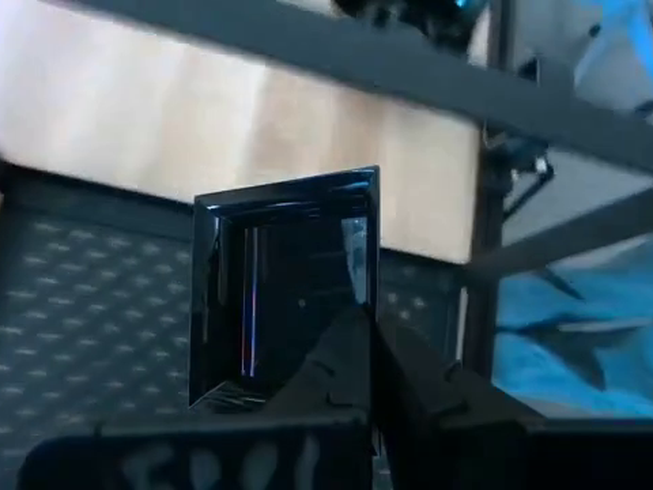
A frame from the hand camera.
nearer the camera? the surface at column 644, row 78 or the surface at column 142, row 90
The surface at column 142, row 90.
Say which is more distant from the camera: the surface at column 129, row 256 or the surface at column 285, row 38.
The surface at column 129, row 256.
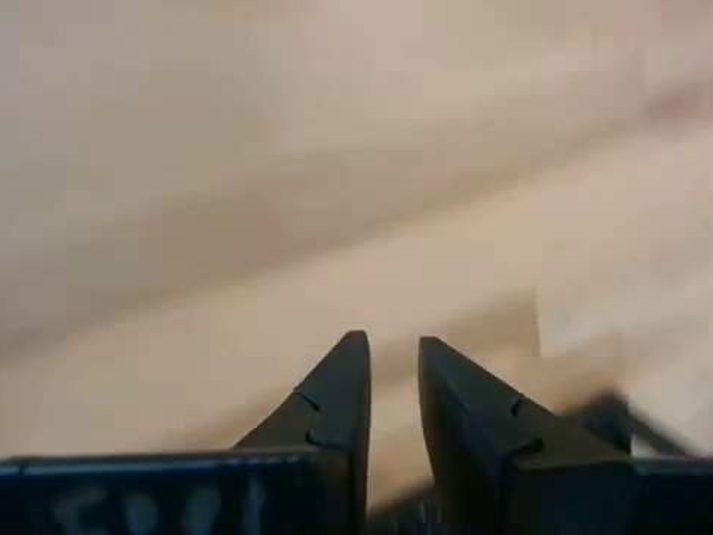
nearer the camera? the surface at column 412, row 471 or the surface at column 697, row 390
The surface at column 412, row 471.
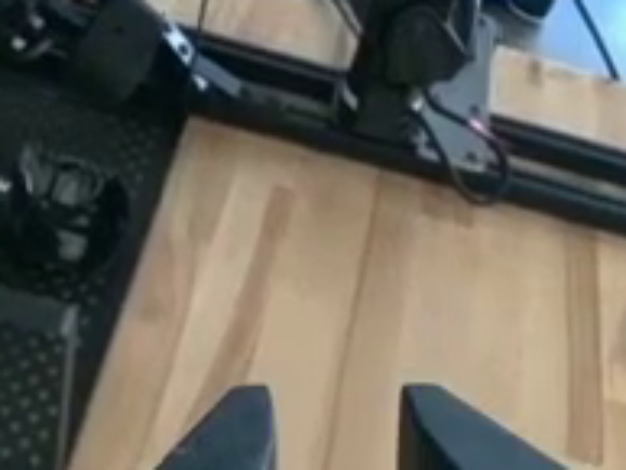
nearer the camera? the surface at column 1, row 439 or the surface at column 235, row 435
The surface at column 235, row 435.
